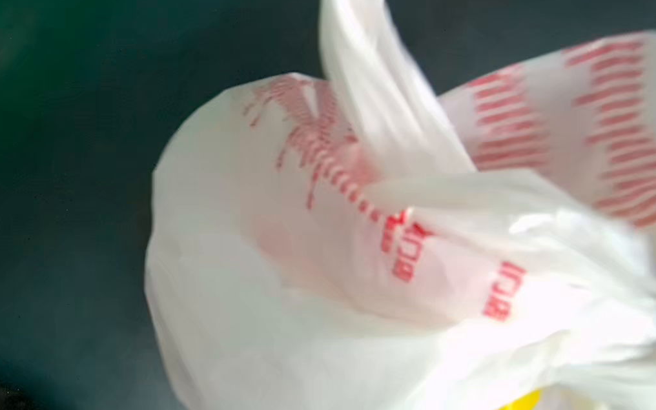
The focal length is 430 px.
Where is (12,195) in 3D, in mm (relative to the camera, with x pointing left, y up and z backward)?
(152, 5, -183)

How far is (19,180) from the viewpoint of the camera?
0.18 meters

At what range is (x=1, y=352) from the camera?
0.578 feet

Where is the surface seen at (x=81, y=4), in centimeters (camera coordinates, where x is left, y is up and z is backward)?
(12.3, 9.4, -20.1)

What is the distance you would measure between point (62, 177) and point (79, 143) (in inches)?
0.71

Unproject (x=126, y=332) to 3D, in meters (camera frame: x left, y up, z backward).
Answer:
(0.102, -0.060, -0.200)

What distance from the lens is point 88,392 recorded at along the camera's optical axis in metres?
0.19

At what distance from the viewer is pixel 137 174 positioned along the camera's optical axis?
0.678ft

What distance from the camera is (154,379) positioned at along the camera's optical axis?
0.669ft

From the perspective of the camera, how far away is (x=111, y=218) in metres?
0.20

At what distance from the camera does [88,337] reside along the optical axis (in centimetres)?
19.2

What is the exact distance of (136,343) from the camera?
0.20 m

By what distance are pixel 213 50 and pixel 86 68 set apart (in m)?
0.07

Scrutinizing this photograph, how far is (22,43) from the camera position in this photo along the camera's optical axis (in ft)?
0.62

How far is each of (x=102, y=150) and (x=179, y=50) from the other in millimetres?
62
